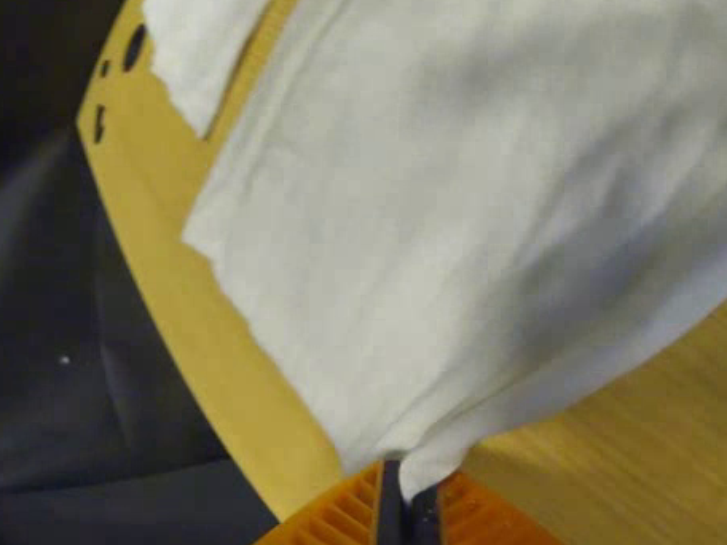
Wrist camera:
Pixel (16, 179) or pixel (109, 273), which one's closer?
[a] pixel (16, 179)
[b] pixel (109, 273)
a

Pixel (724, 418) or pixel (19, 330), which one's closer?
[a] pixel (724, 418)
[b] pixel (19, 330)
a

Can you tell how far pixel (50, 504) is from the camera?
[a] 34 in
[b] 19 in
b

